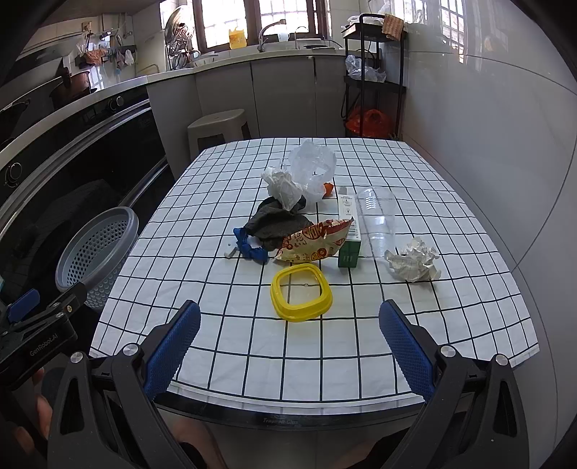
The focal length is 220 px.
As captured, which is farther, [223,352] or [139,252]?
[139,252]

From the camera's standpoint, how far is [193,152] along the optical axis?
1005mm

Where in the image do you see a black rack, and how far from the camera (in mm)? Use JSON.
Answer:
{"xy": [388, 87], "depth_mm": 698}

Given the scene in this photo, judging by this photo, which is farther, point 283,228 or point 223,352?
point 283,228

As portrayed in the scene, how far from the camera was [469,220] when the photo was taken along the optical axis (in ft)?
1.09

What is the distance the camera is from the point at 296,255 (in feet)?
0.95

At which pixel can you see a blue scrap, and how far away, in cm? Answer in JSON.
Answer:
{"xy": [249, 249], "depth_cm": 30.8}

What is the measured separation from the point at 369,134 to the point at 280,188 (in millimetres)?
780

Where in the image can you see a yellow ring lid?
[301,297]

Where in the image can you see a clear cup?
(376, 220)

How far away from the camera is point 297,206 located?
345 mm

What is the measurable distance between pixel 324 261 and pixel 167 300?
226 mm

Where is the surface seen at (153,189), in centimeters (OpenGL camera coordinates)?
(-57.8, 24.1, -79.0)

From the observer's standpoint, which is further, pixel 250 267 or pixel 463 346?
pixel 250 267

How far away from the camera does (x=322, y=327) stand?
23.4 cm

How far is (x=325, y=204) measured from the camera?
15.28 inches

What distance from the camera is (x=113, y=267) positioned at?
1.024 feet

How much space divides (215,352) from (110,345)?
0.564 feet

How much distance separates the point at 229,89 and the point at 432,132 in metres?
1.10

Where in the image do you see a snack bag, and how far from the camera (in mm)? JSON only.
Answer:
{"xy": [316, 244], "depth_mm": 260}

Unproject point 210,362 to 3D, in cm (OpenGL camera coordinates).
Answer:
(-8.8, -12.8, -20.9)

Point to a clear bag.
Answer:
[314, 166]

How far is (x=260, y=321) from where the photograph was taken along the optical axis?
9.62 inches
